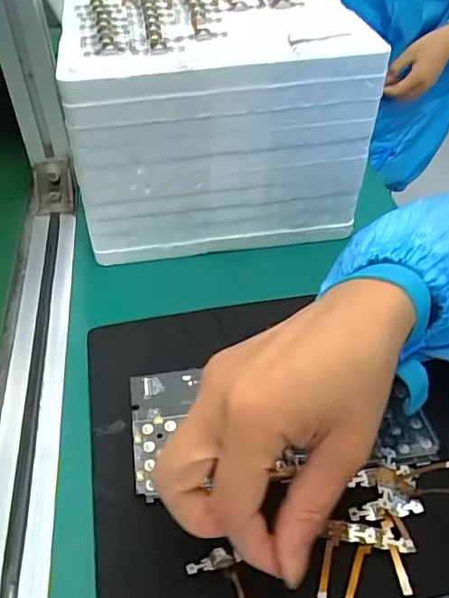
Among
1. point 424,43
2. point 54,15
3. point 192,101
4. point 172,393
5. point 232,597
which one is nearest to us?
point 232,597

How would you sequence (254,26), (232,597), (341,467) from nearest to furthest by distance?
(341,467) < (232,597) < (254,26)

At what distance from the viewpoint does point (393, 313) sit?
0.798ft

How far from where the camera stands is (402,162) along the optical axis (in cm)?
101.4

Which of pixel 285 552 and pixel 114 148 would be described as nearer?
pixel 285 552

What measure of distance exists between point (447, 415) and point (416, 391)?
0.173 ft

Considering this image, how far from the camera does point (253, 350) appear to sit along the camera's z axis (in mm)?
243

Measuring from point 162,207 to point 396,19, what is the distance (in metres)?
0.658

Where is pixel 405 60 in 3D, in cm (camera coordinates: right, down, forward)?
(28.1, -37.2, 84.4)

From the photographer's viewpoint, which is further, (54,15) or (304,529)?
(54,15)

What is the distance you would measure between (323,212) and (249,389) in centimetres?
26.8

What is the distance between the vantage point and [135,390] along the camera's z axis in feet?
1.072

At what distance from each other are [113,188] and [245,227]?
4.54 inches

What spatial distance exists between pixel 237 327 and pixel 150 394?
8.9 cm

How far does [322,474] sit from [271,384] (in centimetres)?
4.4

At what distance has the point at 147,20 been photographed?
38.0 cm

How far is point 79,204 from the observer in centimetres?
40.2

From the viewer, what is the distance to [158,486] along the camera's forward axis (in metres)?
0.233

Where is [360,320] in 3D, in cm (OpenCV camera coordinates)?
(6.0, 0.9, 24.2)

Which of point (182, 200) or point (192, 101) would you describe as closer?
point (192, 101)

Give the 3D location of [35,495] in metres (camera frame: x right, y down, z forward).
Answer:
(-0.110, 0.114, 0.310)

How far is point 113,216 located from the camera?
1.353 ft

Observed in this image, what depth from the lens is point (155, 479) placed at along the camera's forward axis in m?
0.233
